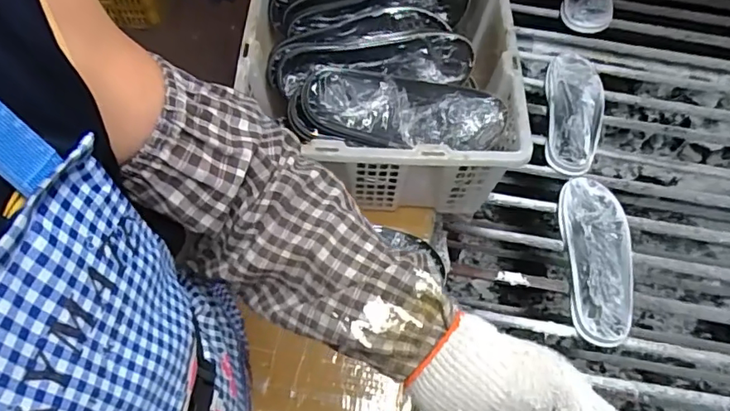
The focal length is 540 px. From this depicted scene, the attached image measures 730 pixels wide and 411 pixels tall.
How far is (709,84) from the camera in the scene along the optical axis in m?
1.030

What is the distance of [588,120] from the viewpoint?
88.0 centimetres

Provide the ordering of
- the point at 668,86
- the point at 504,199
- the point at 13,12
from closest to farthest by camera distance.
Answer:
the point at 13,12 < the point at 504,199 < the point at 668,86

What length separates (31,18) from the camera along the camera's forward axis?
0.230 m

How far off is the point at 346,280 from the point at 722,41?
3.479ft

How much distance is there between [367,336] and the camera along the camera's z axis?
360 mm

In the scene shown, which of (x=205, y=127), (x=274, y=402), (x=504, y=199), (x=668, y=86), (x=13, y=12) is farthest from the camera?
(x=668, y=86)

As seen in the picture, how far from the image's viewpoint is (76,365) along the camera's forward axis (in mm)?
238

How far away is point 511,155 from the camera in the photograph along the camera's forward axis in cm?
60.6

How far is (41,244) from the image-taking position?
22.3 cm

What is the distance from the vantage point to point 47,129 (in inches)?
9.06

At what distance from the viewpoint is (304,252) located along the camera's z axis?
0.385 metres

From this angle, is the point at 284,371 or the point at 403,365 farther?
the point at 284,371

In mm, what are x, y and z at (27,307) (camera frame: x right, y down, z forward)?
(-135, 40, 217)

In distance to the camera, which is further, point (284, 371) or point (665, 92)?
point (665, 92)

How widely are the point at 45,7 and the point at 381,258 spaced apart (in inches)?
9.77

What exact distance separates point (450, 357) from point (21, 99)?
27.1cm

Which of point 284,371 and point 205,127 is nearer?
point 205,127

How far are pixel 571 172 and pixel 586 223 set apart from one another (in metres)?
0.102

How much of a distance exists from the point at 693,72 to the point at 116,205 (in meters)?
1.099

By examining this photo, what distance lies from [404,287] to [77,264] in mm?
202

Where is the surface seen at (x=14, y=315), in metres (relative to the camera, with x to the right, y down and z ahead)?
(-0.136, 0.043, 0.211)

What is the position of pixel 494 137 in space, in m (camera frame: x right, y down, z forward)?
(0.158, -0.083, 0.664)
